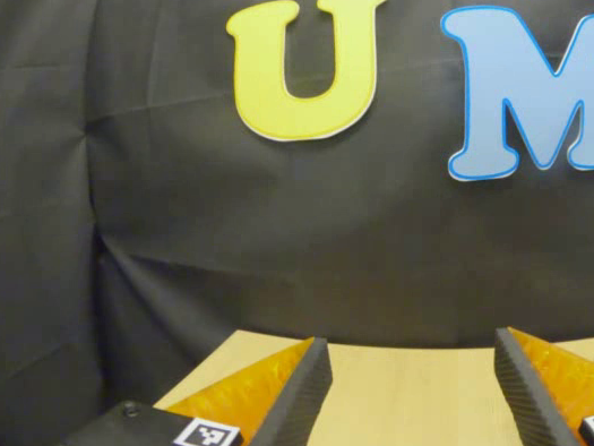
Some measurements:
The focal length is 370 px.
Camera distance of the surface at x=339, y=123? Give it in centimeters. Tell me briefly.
The camera is separated from the surface at x=339, y=123 by 64.1 centimeters.
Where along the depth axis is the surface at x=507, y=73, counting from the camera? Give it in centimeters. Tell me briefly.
The surface at x=507, y=73 lies at roughly 49.7 centimeters from the camera.
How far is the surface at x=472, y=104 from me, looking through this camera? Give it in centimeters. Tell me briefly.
The range from the camera to the surface at x=472, y=104 is 53.7 centimeters.
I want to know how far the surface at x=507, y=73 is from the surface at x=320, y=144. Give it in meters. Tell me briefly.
From the surface at x=507, y=73 to the surface at x=320, y=144 it is 0.376 meters.
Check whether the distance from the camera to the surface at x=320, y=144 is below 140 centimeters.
Yes
